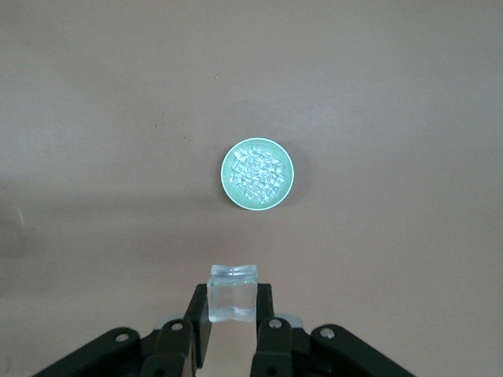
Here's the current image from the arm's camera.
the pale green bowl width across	13.8 centimeters
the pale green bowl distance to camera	58.8 centimeters
